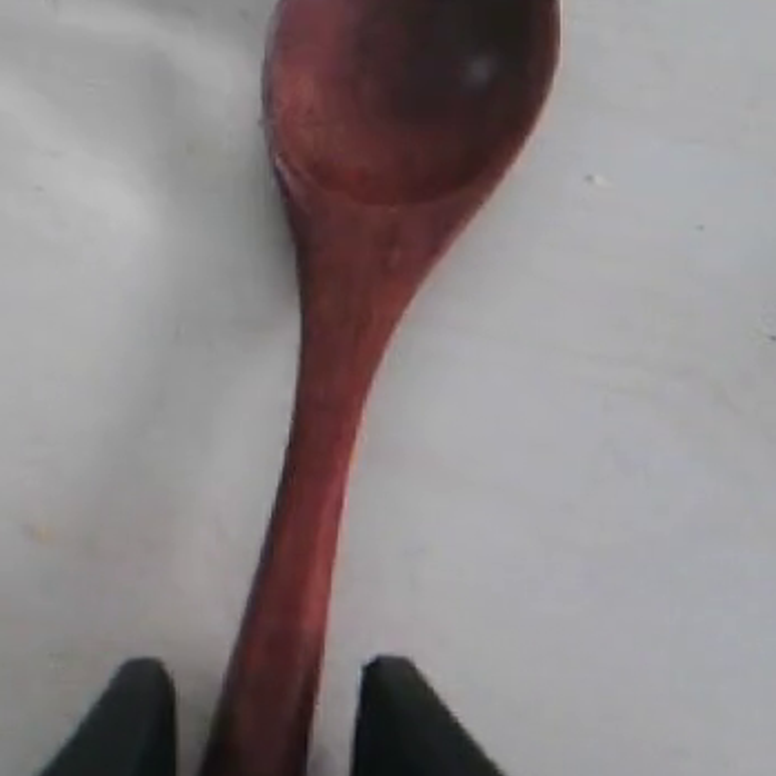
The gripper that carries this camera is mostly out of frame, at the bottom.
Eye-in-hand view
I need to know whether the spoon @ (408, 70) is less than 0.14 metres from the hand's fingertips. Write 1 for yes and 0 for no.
1
